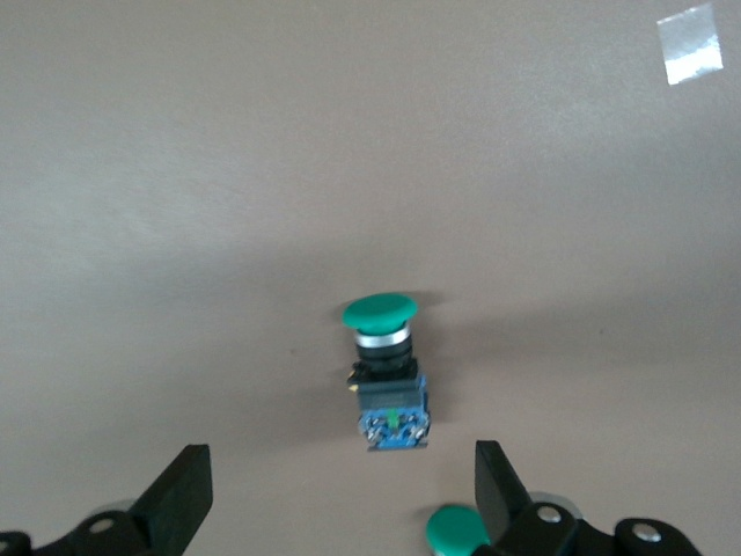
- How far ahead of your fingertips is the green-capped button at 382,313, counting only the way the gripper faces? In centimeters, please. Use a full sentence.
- The green-capped button at 382,313 lies ahead of the gripper tips, along the gripper axis, by 6.5 centimeters.
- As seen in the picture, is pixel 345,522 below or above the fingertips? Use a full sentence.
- Pixel 345,522 appears below the fingertips in the picture.
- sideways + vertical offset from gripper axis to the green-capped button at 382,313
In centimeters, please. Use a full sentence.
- The end effector points straight at the green-capped button at 382,313 after shifting 1.4 centimeters right and 4.2 centimeters up.
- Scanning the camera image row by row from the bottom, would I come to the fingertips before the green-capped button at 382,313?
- Yes.
